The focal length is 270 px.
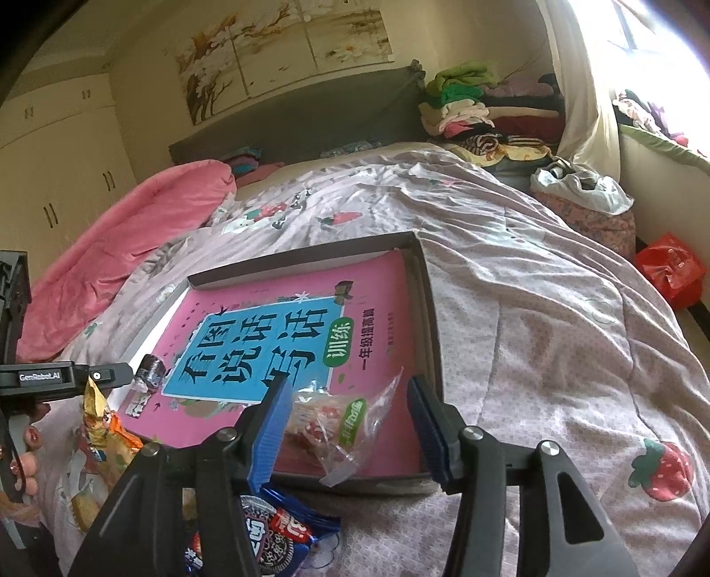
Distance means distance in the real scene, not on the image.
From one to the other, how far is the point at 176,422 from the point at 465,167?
0.71 meters

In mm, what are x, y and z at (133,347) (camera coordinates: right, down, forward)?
(-243, 40, 229)

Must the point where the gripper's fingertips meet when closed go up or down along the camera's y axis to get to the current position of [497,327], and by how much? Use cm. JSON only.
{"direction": "up", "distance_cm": 2.5}

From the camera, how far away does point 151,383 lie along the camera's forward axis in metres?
0.19

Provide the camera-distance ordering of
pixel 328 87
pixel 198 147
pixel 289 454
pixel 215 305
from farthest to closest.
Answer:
pixel 198 147, pixel 328 87, pixel 215 305, pixel 289 454

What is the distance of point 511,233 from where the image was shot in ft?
0.87

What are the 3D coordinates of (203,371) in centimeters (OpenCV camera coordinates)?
(-13.0, 5.3, 21.1)

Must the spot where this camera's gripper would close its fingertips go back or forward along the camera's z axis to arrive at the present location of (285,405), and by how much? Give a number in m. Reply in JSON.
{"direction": "back", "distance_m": 0.026}

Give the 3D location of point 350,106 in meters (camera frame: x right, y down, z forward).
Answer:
(-0.009, -1.452, 1.538)

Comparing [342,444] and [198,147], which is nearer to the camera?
[342,444]

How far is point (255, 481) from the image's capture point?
0.06 m

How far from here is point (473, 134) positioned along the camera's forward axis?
113.3 cm

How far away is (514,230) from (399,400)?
248 millimetres

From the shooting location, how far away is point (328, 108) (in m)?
1.56

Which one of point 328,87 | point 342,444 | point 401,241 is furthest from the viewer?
point 328,87

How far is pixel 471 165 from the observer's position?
55.3 cm

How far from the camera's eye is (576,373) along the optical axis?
0.13 metres

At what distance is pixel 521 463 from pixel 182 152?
275.9cm

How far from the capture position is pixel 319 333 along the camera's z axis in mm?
216

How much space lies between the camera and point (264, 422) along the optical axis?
0.08 metres

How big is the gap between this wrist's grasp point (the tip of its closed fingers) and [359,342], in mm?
69

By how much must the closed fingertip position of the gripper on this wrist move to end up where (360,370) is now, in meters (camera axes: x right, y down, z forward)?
(0.005, 0.003, 0.048)

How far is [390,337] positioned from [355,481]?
11.0 cm

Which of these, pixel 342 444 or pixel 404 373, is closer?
pixel 342 444

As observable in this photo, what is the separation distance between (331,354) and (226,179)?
100.6 centimetres

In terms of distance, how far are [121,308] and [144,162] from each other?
2.68 m
